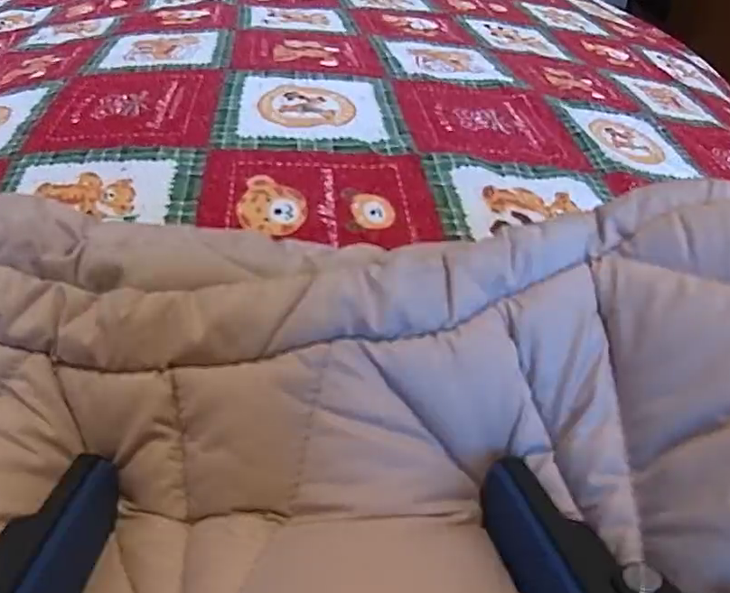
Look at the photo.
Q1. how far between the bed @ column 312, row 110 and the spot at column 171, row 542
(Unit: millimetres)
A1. about 231 mm

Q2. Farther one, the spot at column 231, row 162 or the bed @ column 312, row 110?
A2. the bed @ column 312, row 110

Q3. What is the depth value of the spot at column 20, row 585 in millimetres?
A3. about 60 mm

